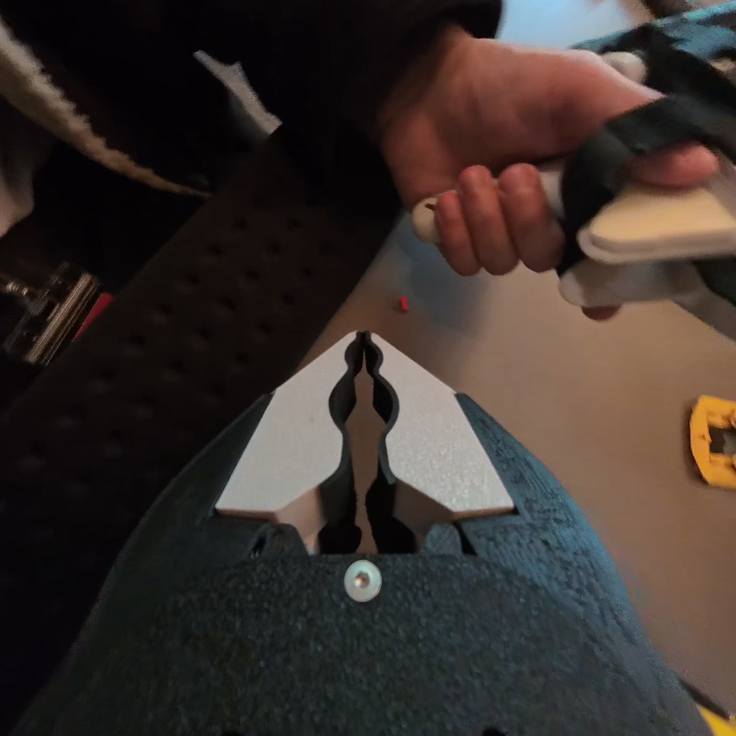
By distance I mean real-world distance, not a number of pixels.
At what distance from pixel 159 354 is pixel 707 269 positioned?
0.250 meters

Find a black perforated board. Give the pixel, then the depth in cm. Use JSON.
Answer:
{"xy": [199, 298], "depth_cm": 17.2}

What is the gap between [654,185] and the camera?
0.115 metres

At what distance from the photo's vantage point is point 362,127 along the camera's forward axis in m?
0.185

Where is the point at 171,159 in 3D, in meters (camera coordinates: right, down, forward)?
(-0.143, -0.152, 0.225)

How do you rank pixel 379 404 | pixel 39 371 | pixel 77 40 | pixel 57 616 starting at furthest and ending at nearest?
pixel 39 371 > pixel 77 40 > pixel 57 616 > pixel 379 404

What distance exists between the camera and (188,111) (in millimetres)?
226

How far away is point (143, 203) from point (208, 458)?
250 mm

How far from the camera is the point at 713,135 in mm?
101

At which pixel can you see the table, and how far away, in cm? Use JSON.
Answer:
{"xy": [557, 398], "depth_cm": 23.7}

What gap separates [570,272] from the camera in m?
0.151

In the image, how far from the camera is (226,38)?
17.4 cm

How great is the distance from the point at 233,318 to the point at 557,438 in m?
0.239

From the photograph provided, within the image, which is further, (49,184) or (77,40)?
(49,184)

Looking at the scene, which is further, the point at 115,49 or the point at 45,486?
the point at 115,49

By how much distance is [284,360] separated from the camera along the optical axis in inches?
7.11

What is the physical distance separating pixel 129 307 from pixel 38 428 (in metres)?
0.070

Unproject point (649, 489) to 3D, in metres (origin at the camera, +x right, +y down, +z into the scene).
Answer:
(0.219, 0.095, 0.241)

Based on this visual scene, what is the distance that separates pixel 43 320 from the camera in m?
0.204
